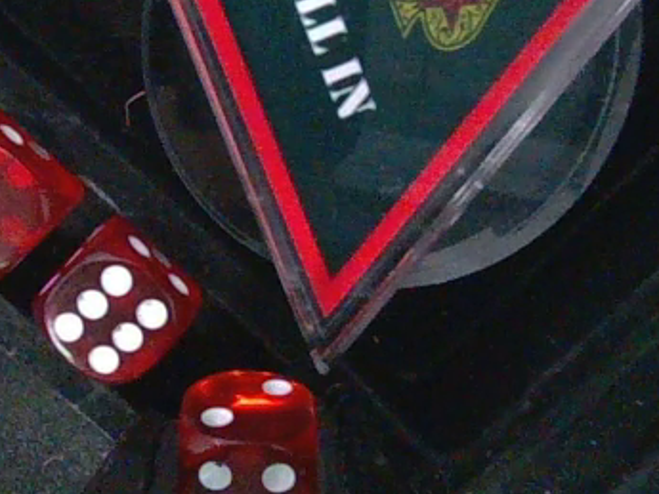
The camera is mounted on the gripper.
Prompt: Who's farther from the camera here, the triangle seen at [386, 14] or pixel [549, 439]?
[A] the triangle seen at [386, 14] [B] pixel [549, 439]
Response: [B]

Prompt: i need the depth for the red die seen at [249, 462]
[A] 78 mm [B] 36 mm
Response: [A]

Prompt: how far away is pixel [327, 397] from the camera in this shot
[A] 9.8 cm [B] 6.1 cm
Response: [A]

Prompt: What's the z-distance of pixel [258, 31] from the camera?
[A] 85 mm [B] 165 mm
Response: [A]

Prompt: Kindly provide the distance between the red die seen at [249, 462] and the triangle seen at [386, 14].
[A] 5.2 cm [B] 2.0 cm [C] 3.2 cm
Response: [A]

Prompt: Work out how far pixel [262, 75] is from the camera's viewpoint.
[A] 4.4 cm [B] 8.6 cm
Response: [B]

